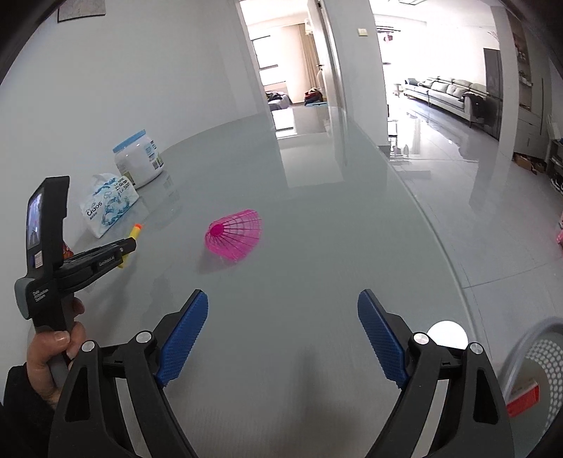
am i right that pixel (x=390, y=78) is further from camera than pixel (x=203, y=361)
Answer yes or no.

yes

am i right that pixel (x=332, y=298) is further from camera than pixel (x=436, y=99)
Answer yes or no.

no

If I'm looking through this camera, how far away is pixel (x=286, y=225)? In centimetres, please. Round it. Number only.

26

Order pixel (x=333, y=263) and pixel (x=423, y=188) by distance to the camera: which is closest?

pixel (x=333, y=263)

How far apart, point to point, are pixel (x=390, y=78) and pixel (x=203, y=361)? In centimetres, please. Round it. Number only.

675

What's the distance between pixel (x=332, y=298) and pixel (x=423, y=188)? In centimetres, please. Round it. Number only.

173

